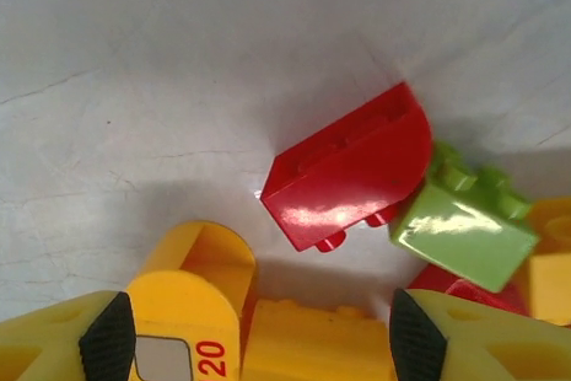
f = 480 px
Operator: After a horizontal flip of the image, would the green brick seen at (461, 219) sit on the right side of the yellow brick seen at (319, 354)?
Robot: No.
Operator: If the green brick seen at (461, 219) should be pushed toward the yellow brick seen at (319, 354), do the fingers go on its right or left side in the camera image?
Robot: Right.
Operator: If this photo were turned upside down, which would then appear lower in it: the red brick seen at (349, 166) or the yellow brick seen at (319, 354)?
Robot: The red brick.
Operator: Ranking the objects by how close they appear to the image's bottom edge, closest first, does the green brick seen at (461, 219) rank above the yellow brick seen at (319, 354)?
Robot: No.
